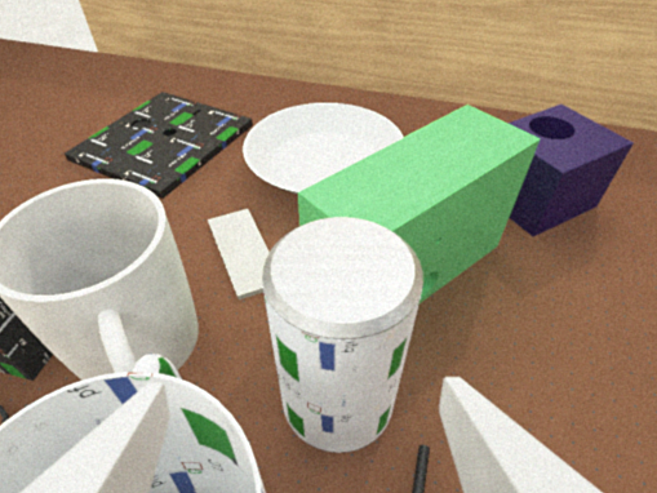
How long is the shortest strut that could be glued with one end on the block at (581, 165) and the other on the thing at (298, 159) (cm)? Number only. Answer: 6.7
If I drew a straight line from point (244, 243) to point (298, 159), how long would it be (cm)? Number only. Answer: 11.8
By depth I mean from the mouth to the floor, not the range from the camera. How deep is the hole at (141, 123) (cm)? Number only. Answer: 0.3
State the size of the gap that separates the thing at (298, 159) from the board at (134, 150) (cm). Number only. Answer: 3.6
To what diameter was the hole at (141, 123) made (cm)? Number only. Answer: 2.1
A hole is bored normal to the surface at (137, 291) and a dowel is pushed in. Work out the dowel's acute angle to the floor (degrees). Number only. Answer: 0
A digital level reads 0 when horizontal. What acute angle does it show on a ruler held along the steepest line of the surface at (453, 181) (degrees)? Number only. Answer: 0
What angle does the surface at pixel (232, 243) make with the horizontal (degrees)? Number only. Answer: 0
